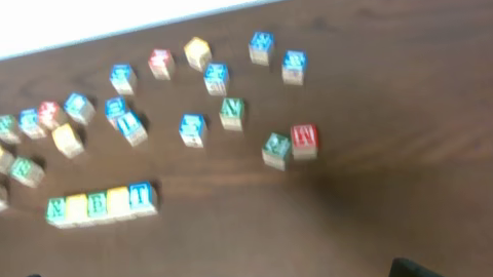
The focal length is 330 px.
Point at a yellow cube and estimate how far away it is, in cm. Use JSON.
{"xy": [119, 209], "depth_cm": 43.9}
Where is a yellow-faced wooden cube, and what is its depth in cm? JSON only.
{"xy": [196, 48], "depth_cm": 53.1}
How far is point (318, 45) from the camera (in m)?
0.523
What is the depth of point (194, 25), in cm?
59.5
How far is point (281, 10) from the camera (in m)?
0.568
